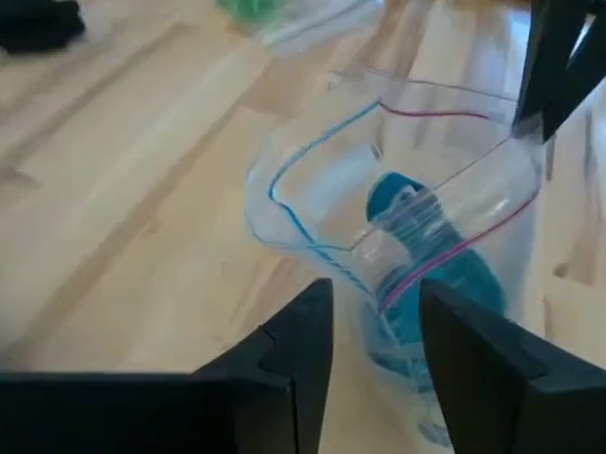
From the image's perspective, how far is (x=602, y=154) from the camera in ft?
1.138

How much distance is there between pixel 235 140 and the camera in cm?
33.7

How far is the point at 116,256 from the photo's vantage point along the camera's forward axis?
0.867ft

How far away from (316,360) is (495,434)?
0.033 m

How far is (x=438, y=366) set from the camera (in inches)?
3.57

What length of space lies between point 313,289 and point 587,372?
5.7 cm

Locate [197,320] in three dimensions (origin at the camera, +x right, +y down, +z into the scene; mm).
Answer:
(-60, 54, 239)

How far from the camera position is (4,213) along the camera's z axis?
11.08 inches

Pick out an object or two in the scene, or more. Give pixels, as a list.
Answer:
- bag (428, 240)

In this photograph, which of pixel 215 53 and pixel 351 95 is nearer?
pixel 351 95

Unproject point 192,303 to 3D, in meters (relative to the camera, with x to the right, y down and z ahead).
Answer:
(-0.065, 0.045, 0.246)

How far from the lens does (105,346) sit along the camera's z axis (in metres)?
0.228

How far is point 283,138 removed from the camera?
1.121ft

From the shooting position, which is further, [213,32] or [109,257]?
[213,32]

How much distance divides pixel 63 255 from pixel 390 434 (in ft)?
0.725

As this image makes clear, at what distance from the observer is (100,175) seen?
0.306 meters

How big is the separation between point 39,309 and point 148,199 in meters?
0.095

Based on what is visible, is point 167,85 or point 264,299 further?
point 167,85
